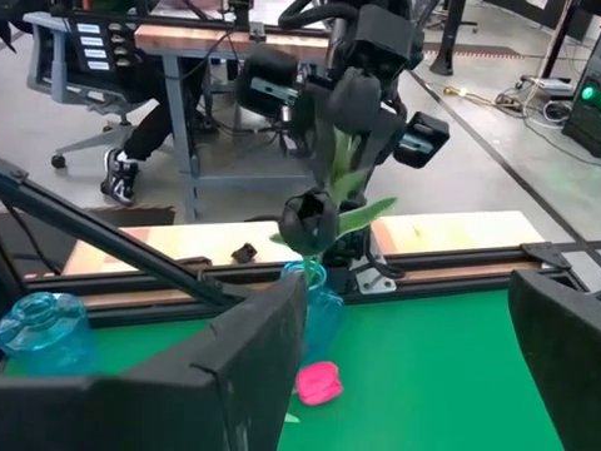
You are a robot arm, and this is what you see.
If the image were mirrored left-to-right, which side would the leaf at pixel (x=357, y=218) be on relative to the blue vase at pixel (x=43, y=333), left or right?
left
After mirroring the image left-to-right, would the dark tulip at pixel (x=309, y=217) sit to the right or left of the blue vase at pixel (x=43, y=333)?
left
